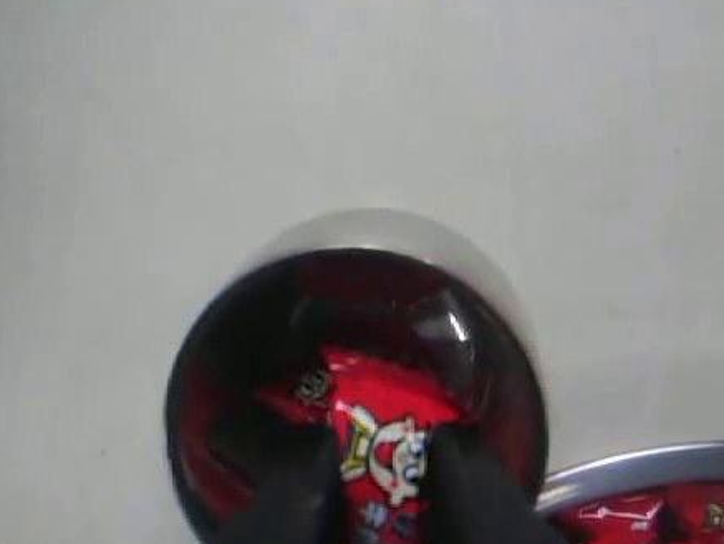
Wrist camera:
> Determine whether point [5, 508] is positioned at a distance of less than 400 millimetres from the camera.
yep
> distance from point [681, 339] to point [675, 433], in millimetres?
It's about 26 millimetres.
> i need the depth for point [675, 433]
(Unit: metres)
0.217 metres, roughly.
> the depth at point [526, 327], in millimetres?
213 millimetres from the camera.
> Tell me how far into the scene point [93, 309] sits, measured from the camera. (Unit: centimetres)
Depth: 22.5 centimetres.
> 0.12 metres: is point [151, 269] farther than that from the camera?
yep
